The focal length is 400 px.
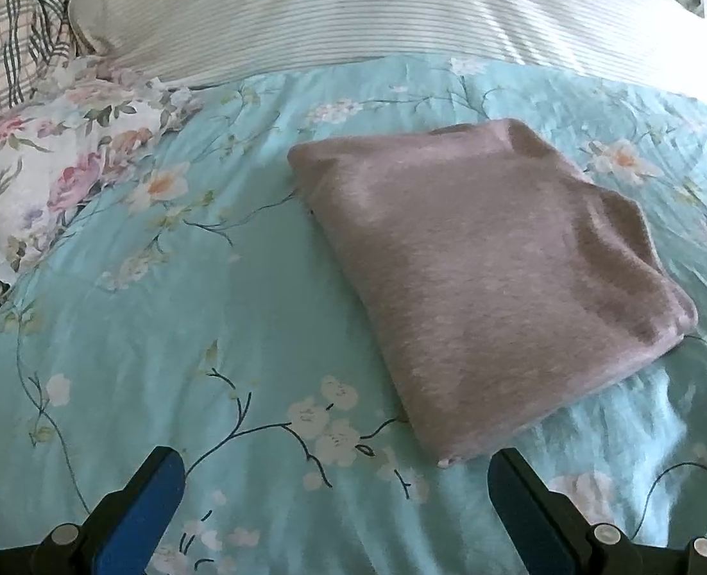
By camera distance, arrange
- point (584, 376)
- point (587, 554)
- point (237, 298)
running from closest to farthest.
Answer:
1. point (587, 554)
2. point (584, 376)
3. point (237, 298)

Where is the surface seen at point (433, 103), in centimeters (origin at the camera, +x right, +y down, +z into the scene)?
(10.9, -25.3, 49.4)

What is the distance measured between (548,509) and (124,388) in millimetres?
278

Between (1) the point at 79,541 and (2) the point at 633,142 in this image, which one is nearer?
(1) the point at 79,541

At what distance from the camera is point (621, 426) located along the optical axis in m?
0.191

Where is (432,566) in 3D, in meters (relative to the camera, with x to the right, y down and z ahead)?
(0.042, 0.137, 0.159)

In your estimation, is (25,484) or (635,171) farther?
(635,171)

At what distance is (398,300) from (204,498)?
160mm

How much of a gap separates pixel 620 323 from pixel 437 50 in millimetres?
553

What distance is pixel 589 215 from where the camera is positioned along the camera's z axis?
0.846ft

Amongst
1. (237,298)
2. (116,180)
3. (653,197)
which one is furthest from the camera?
(116,180)

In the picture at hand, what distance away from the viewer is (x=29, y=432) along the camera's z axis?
221 millimetres

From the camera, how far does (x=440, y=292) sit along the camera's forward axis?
0.227 m

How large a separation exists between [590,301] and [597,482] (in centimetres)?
11.3

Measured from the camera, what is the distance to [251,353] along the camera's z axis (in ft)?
0.854

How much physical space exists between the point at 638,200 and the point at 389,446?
0.376 m

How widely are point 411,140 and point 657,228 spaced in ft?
0.860

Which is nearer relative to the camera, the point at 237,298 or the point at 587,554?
the point at 587,554

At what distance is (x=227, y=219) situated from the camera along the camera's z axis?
0.378 m

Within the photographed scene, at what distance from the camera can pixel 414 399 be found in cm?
19.6

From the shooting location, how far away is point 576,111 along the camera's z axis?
472 mm

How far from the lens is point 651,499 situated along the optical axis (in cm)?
16.0

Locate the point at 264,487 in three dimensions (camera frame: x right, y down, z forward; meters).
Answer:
(-0.049, 0.108, 0.192)
